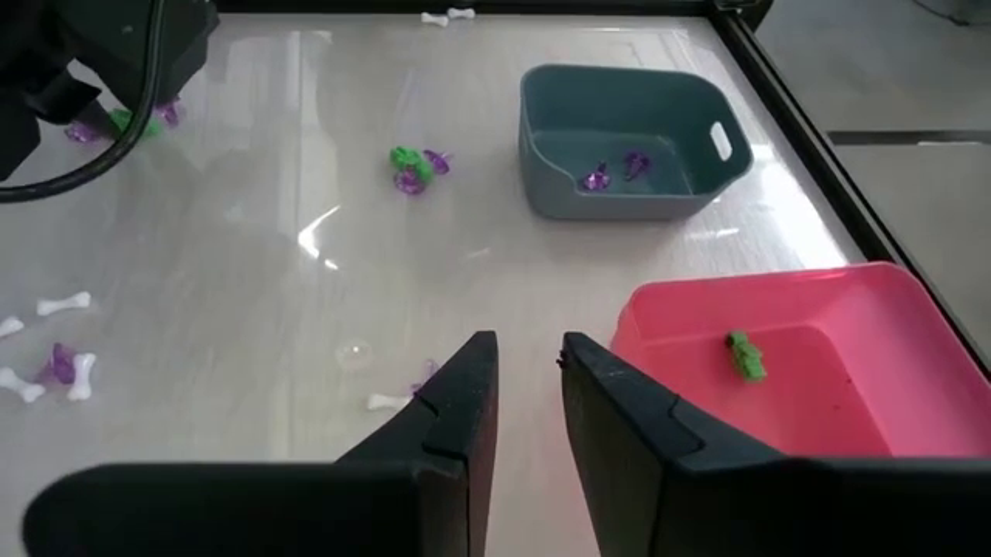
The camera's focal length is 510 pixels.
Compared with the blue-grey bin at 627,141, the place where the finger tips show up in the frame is lower.
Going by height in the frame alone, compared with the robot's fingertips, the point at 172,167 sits higher.
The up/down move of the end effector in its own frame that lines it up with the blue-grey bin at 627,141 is 1.4 cm up.
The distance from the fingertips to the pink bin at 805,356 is 29.7 cm.
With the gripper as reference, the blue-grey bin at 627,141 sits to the right.
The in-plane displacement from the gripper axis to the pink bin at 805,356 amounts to 19.5 cm right and 11.0 cm down.
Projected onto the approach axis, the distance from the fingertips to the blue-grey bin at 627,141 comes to 32.4 cm.
